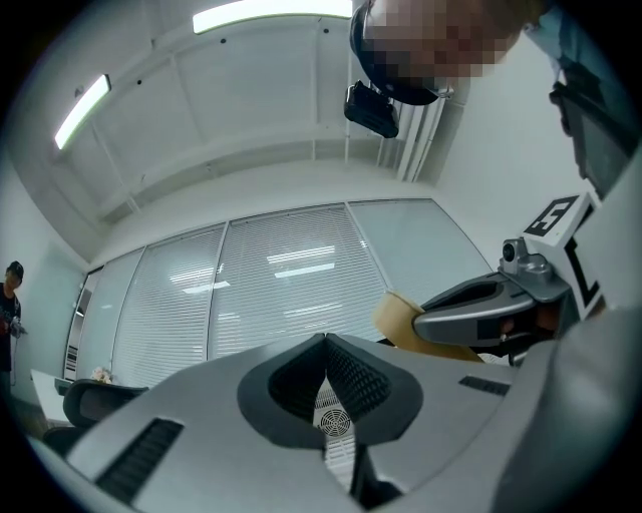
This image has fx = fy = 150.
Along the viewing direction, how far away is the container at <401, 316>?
13.5 centimeters
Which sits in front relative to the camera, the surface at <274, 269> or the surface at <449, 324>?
The surface at <449, 324>
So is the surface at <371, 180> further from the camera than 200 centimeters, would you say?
No
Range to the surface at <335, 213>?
125.3 centimeters
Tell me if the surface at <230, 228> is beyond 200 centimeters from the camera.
No
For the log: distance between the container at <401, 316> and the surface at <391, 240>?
104.4 centimeters
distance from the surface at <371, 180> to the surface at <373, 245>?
97.5 centimeters
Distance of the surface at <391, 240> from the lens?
106.9 centimeters
